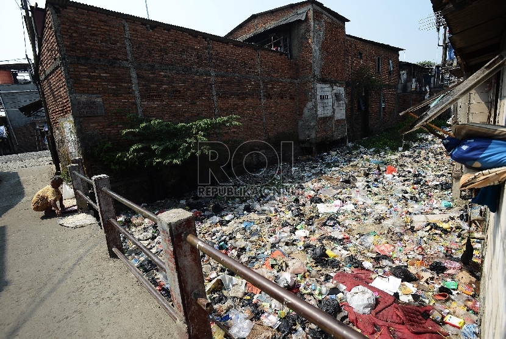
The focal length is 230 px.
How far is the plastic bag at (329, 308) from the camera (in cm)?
268.4
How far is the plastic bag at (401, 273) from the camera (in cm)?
318.6
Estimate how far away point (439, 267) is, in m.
3.27
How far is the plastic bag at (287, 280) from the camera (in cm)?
317.0
